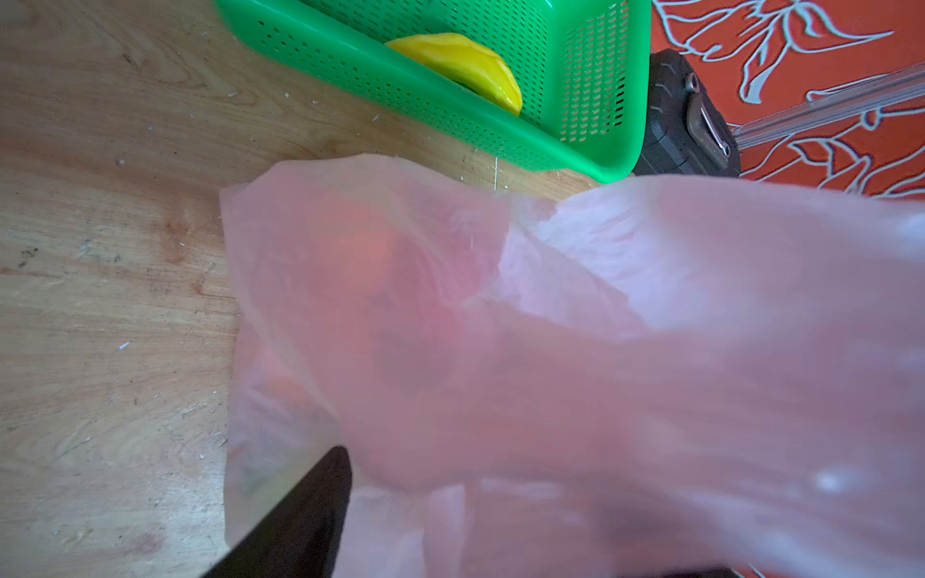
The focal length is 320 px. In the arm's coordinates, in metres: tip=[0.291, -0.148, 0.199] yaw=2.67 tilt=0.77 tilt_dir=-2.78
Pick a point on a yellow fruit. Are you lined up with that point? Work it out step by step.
Yellow fruit: pixel (461, 65)
Where the gripper would land if it went straight down: (336, 366)
Offset right in the picture ≈ 0.088 m
Offset up in the picture ≈ 0.235 m
Picture right, in the arm's axes = (cos(yaw), sin(yaw)) = (cos(2.67), sin(2.67)) = (-0.891, 0.454)
Picture up, in the arm's axes = (-sin(yaw), cos(yaw)) = (-0.454, -0.891)
Move = offset right · picture right + offset up · picture up = 0.088 · (-0.891, 0.454) + 0.235 · (-0.454, -0.891) = (-0.185, -0.169) m
New position = tip + move = (0.291, -0.148) + (-0.185, -0.169) = (0.106, -0.317) m
Length of the move = √((-0.185)² + (-0.169)²) = 0.251 m
Lined up (within 0.02 m)? 0.251 ≥ 0.02, so no
